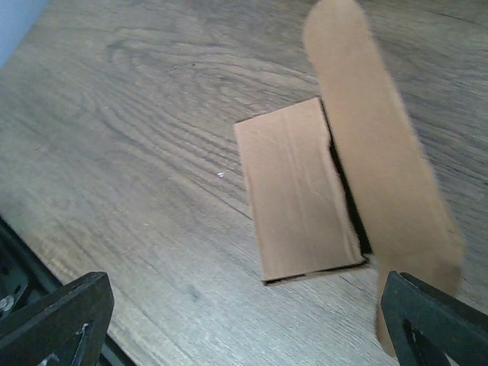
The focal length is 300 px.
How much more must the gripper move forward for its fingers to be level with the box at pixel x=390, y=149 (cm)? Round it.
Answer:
The approach-axis offset between the TCP and the box at pixel x=390, y=149 is 5 cm.
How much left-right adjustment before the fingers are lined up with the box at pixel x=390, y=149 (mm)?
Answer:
Lining my fingers up with the box at pixel x=390, y=149 takes a sideways move of 62 mm to the right.
